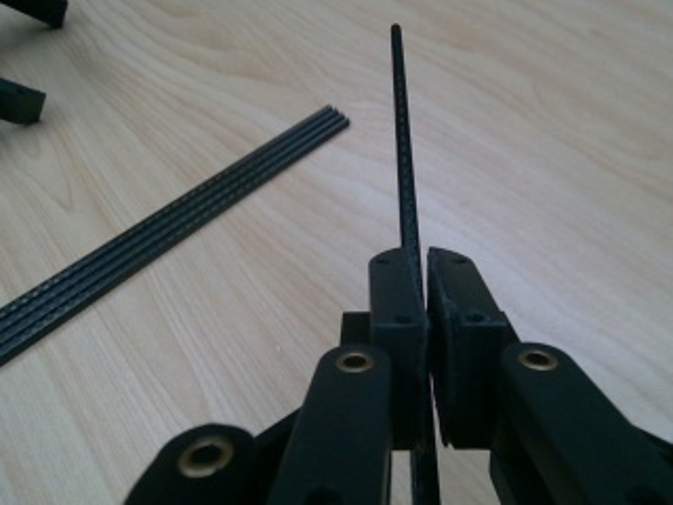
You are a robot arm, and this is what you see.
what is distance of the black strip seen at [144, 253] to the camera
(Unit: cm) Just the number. 21.9
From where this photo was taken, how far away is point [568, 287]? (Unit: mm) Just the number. 184
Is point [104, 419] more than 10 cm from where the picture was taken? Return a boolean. True
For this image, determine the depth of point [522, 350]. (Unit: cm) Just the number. 6.9
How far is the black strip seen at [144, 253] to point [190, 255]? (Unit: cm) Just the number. 2.1
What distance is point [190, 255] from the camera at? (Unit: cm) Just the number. 21.9
